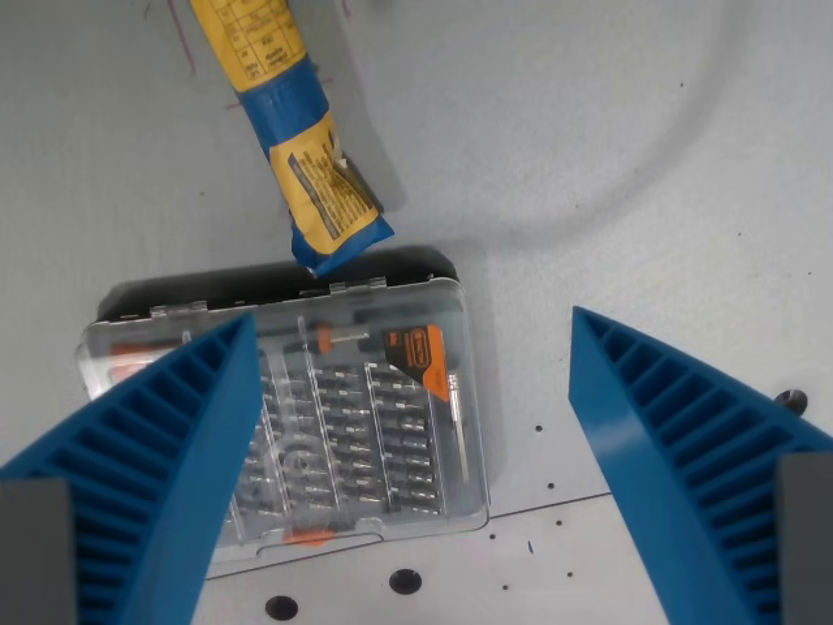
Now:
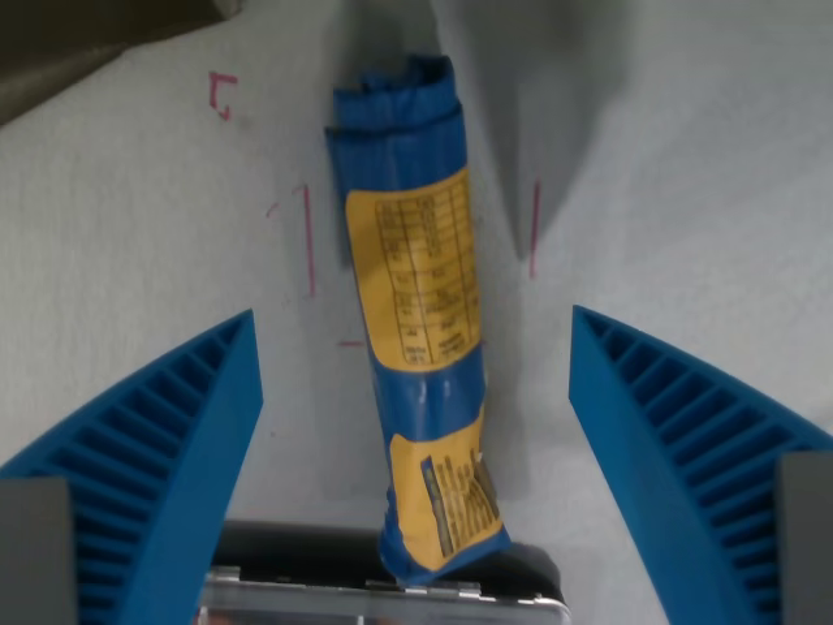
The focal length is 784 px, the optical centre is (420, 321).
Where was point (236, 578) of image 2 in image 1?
[205, 309]
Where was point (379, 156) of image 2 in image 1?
out of view
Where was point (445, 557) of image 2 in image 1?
[335, 240]
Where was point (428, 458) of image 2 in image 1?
[292, 156]
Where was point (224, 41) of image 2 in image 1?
out of view
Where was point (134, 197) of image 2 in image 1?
[53, 27]
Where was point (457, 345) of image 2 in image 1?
[281, 58]
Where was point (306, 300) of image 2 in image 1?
[191, 77]
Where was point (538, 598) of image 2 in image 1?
[431, 278]
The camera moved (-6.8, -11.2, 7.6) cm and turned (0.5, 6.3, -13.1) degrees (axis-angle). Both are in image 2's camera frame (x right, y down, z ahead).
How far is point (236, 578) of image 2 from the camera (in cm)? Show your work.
Match in image 1: (205, 309)
Lens distortion: small
Corrected for the turn = (205, 309) rotated by (-0.5, -6.3, 13.1) degrees = (118, 255)
Disparity in y = 255 - 578 = -323 px
Pixels from centre = 255 - 321 = -66 px
Depth = (focal length * move down - pixels from centre * move ahead) / disparity = (784 * (-11.2) - (-66) * 7.6) / (-323) = (-8780.8 - (-501.6)) / (-323) = -8279.2 / (-323) = 25.6 cm
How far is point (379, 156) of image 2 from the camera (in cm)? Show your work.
Match in image 1: out of view, so can't triangulate
Depth by eye ≈ 18.3 cm
